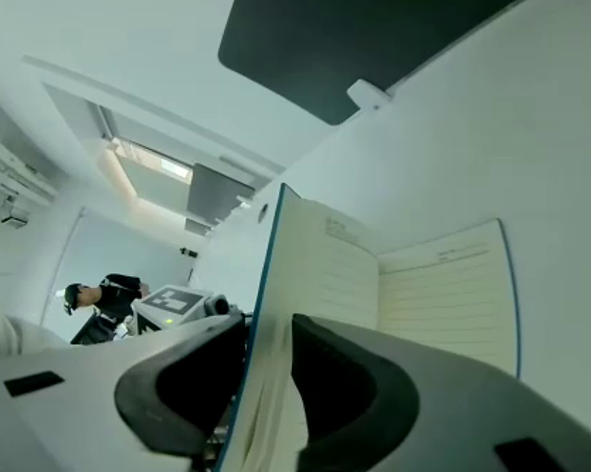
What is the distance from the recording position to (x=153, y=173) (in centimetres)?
149.5

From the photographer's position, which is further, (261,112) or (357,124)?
(261,112)

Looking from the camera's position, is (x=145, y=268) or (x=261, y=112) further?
(x=145, y=268)

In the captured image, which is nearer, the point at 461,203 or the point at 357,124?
the point at 461,203

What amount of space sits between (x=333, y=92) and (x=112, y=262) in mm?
3064

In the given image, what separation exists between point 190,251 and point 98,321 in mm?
1746

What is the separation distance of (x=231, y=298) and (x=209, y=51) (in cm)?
66.5

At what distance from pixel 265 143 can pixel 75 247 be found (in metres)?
3.002

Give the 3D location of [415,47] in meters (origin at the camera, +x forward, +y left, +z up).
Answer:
(0.191, -0.159, 0.224)

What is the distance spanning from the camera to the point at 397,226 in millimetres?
222

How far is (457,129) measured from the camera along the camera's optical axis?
7.06 inches

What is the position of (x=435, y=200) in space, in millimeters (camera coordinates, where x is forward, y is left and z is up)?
(189, -136, 31)

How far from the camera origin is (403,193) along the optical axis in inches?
8.92

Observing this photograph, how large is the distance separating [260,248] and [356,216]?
33.3 cm

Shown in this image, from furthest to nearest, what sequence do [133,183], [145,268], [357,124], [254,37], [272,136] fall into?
[145,268], [133,183], [272,136], [357,124], [254,37]

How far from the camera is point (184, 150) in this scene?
3.651ft

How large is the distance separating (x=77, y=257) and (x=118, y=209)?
2.776ft

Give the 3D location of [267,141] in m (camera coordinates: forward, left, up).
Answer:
(0.617, 0.084, 0.294)

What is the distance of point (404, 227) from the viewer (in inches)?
8.41

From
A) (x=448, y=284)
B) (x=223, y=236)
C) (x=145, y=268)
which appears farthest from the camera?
(x=145, y=268)

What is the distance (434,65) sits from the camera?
0.210m

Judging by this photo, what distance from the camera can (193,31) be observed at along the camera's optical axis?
0.958ft

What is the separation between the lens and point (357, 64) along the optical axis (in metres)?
0.235
